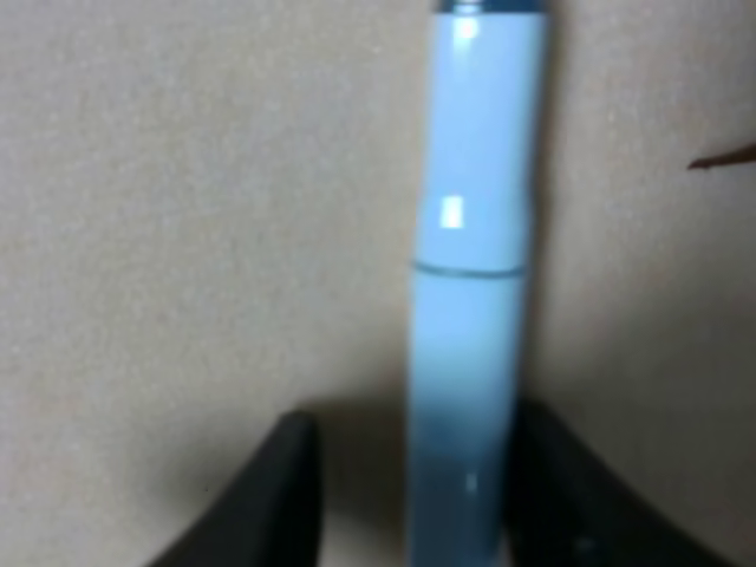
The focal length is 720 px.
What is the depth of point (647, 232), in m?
0.110
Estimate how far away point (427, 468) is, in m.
0.112
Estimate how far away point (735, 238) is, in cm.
10.9
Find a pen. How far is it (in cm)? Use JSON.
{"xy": [473, 284], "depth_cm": 10.1}
